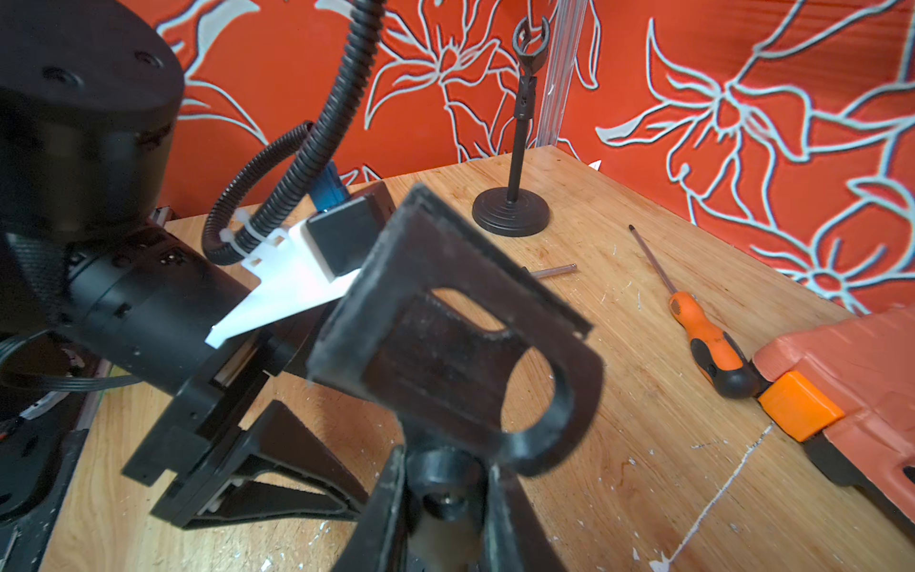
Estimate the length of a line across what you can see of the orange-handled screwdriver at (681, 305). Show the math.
Physical span ≈ 19.0 cm
Endpoints: (646, 256), (747, 396)
Span in the image = sqrt((747 - 646)^2 + (396 - 256)^2) = 173 px
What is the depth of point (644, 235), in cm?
45.3
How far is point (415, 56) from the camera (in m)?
0.544
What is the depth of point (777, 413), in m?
0.251
